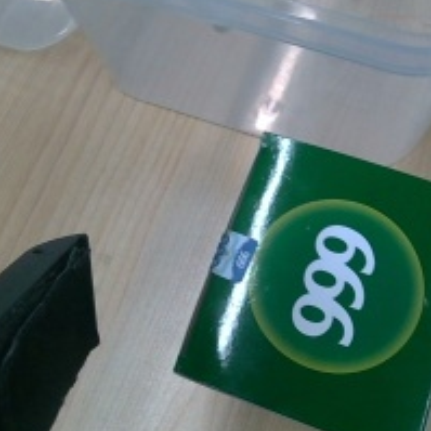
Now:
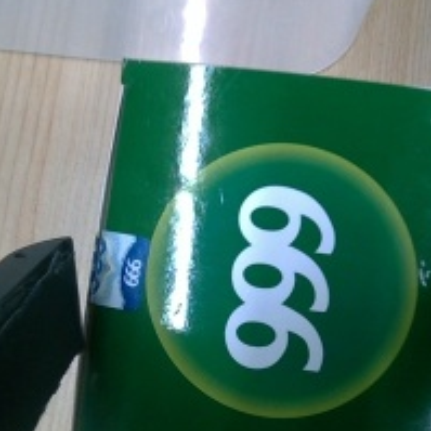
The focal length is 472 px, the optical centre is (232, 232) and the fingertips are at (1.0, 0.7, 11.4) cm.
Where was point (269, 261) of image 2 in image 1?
[330, 270]
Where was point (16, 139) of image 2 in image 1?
[150, 167]
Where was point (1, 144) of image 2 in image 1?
[138, 168]
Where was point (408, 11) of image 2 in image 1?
out of view
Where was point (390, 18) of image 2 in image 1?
out of view
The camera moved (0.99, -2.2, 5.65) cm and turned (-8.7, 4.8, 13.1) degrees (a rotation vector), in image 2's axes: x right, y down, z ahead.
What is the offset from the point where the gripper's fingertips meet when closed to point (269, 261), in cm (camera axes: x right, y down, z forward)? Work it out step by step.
Same point in image 1: (330, 270)
Lens distortion: small
Without the rotation = (330, 270) rotated by (8.7, -4.8, -13.1) degrees = (288, 180)
Shift in y = 180 − 261 = -81 px
Pixels from centre = 180 − 232 = -52 px
Depth = (focal length × move down − pixels from centre × move ahead) / shift = (472 × (-2.2) − (-52) × 5.65) / (-81) = (-1038.4 − (-293.8)) / (-81) = -744.6 / (-81) = 9.2 cm
Right of the camera = (x − centre x) × depth / focal length = (269 − 232) × 9.2 / 472 = 0.7 cm
Down from the camera = (y − centre y) × depth / focal length = (261 − 232) × 9.2 / 472 = 0.6 cm
From the fingertips = (right, down, depth) − fingertips = (0.7, 0.6, 9.2) − (1.0, 0.7, 11.4) = (-0.3, -0.1, -2.2) cm
Is that point where the fingertips would close? yes
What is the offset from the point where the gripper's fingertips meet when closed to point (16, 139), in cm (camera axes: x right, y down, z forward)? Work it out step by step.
Same point in image 1: (150, 167)
Lens distortion: small
Without the rotation = (150, 167) rotated by (8.7, -4.8, -13.1) degrees = (84, 117)
Shift in x = 84 − 16 = 68 px
Pixels from centre = 84 − 232 = -148 px
Depth = (focal length × move right − pixels from centre × move ahead) / shift = (472 × 0.99 − (-148) × 5.65) / 68 = (467.28 − (-836.2)) / 68 = 1303.48 / 68 = 19.2 cm
Right of the camera = (x − centre x) × depth / focal length = (16 − 232) × 19.2 / 472 = -8.8 cm
Down from the camera = (y − centre y) × depth / focal length = (139 − 232) × 19.2 / 472 = -3.8 cm
From the fingertips = (right, down, depth) − fingertips = (-8.8, -3.8, 19.2) − (1.0, 0.7, 11.4) = (-9.8, -4.5, 7.8) cm
Is that point where the fingertips would close? no
